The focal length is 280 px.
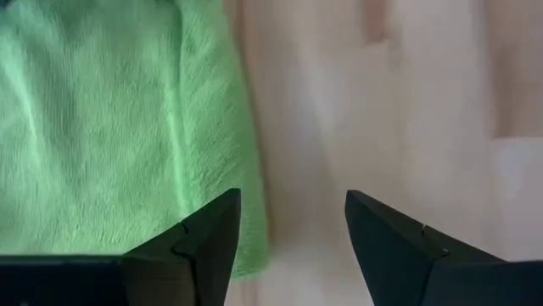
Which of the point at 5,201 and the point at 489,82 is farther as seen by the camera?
the point at 5,201

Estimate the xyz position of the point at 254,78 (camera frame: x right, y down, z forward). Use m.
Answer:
(-0.011, -0.046, 0.164)

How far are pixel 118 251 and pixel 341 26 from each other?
0.188m

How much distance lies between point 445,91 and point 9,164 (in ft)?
0.886

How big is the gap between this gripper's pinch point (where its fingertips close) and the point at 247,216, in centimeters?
4.2

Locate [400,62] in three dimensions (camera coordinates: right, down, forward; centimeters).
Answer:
(6.9, -5.0, 14.7)

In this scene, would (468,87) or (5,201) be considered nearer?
(468,87)

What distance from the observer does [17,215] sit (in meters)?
0.177

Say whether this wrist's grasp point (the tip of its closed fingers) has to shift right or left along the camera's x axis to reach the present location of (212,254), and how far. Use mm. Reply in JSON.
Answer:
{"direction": "left", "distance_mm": 26}

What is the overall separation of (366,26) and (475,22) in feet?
0.179

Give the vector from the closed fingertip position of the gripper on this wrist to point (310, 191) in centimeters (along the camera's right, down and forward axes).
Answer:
(1.0, 0.1, 4.2)

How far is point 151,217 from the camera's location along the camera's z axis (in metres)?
0.165

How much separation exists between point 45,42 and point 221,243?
18.1cm

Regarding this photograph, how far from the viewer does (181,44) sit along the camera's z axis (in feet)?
0.525

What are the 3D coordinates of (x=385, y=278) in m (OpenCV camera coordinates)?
(0.032, 0.035, 0.078)

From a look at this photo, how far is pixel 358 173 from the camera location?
14.7 centimetres

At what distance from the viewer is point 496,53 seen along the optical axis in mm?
138

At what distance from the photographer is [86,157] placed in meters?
0.171

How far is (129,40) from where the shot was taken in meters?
0.168

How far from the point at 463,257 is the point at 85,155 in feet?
0.644

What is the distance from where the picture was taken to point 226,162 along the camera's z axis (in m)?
0.145

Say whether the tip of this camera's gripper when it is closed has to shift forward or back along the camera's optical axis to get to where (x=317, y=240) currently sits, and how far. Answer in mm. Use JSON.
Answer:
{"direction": "forward", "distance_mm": 39}

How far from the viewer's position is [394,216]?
8.2cm

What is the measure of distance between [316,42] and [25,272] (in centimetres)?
15.7

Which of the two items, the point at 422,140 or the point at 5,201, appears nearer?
the point at 422,140
